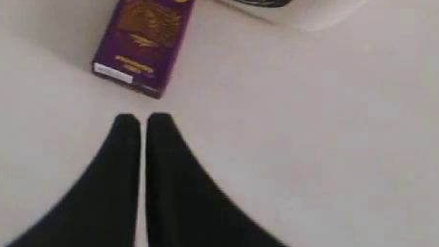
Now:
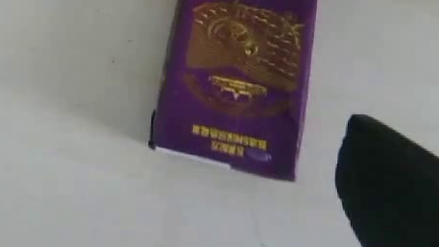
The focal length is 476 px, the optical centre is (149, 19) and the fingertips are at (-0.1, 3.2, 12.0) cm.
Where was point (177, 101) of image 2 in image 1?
[111, 43]
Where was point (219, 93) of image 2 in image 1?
[132, 42]
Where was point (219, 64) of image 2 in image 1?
[135, 29]
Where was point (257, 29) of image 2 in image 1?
[158, 15]
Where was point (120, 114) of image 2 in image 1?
[77, 57]
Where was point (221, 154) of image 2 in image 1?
[128, 71]
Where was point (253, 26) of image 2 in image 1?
[156, 13]
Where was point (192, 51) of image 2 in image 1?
[122, 21]
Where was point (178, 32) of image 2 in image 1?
[117, 10]
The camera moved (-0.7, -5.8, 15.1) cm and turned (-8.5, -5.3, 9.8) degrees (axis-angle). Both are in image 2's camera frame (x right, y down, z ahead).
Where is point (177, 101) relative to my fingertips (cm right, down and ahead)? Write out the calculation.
Match in image 1: (111, 43)
Lens distortion: small
Corrected for the turn = (111, 43) rotated by (8.5, 5.3, -9.8) degrees = (154, -25)
Disparity in y = -25 - 101 = -126 px
Pixels from centre = -25 - 19 = -44 px
Depth = (focal length * move down - pixels from centre * move ahead) / disparity = (476 * (-5.8) - (-44) * 15.1) / (-126) = (-2760.8 - (-664.4)) / (-126) = -2096.4 / (-126) = 16.6 cm
Right of the camera = (x - centre x) * depth / focal length = (177 - 149) * 16.6 / 476 = 1.0 cm
Down from the camera = (y - centre y) * depth / focal length = (101 - 19) * 16.6 / 476 = 2.9 cm
From the fingertips = (right, down, depth) - fingertips = (1.0, 2.9, 16.6) - (-0.1, 3.2, 12.0) = (1.1, -0.3, 4.6) cm
Would the fingertips close on that exact spot? no
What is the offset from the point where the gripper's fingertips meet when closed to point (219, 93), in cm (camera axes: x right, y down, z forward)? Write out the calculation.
Match in image 1: (132, 42)
Lens distortion: small
Corrected for the turn = (132, 42) rotated by (8.5, 5.3, -9.8) degrees = (174, -30)
Disparity in y = -30 - 93 = -123 px
Pixels from centre = -30 - 19 = -49 px
Depth = (focal length * move down - pixels from centre * move ahead) / disparity = (476 * (-5.8) - (-49) * 15.1) / (-123) = (-2760.8 - (-739.9)) / (-123) = -2020.9 / (-123) = 16.4 cm
Right of the camera = (x - centre x) * depth / focal length = (219 - 149) * 16.4 / 476 = 2.4 cm
Down from the camera = (y - centre y) * depth / focal length = (93 - 19) * 16.4 / 476 = 2.5 cm
From the fingertips = (right, down, depth) - fingertips = (2.4, 2.5, 16.4) - (-0.1, 3.2, 12.0) = (2.5, -0.7, 4.4) cm
Would the fingertips close on that exact spot? no
